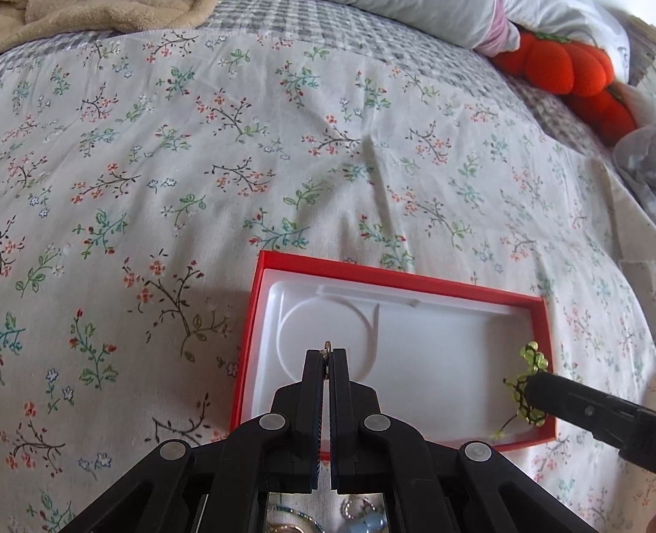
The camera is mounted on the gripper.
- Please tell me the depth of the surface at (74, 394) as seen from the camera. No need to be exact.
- Around 13 cm.
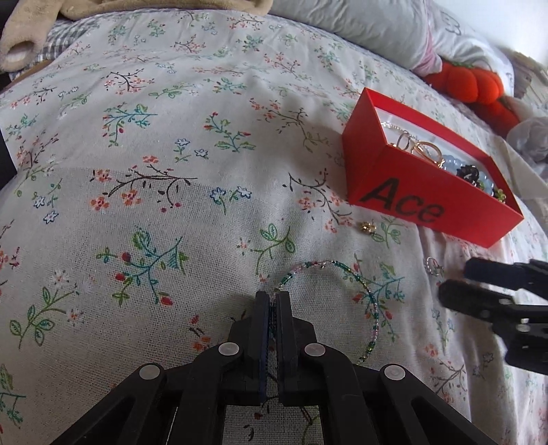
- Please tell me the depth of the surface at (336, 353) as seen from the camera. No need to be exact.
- Around 7 cm.
